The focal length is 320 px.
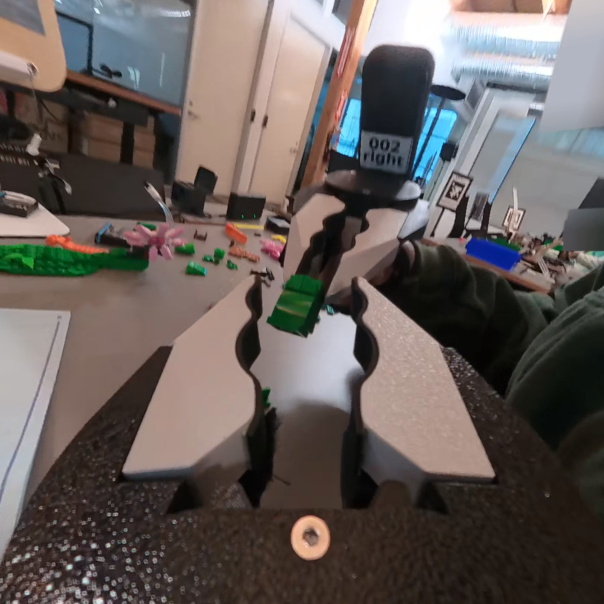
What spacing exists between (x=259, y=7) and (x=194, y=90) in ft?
4.24

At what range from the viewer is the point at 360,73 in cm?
507.5

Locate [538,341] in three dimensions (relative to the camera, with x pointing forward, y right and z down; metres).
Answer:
(0.234, 0.173, 0.030)

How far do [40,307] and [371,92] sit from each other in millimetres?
306

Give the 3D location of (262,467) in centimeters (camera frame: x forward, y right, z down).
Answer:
(19.6, -2.4, 10.2)

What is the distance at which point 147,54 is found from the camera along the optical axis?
3482 mm

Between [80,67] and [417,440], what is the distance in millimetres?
2771

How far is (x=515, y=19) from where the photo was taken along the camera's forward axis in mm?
3927

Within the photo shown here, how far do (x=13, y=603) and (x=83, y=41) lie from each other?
2778 mm

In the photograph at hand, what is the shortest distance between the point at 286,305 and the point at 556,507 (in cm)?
10.9

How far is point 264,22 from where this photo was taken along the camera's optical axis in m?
4.16

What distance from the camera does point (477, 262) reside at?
1.90 m

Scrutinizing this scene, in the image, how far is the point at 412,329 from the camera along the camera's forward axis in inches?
3.96

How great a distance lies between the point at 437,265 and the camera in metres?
0.30

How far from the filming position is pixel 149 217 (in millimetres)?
606

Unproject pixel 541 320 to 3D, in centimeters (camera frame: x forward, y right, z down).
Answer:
(29.1, 21.8, 1.8)

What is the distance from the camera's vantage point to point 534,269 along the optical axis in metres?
2.22

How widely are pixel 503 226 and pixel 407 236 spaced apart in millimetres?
4601
